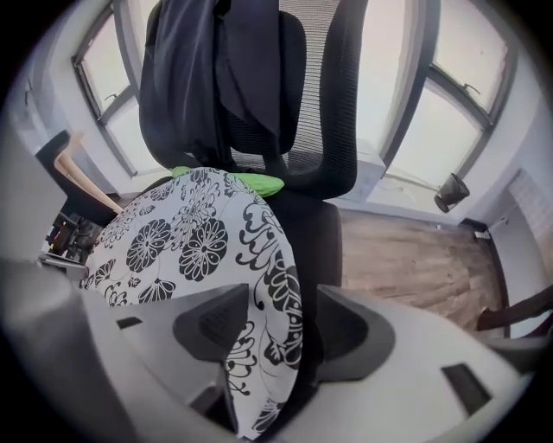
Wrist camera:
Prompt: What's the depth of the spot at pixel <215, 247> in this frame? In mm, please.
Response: Roughly 141 mm.

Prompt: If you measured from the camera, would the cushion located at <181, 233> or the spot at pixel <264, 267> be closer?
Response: The spot at pixel <264, 267>.

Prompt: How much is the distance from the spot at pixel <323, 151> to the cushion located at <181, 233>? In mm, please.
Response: Roughly 216 mm.

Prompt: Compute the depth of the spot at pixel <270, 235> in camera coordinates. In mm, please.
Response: Roughly 126 mm.

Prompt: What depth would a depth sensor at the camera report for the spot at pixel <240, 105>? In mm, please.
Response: Roughly 123 mm.

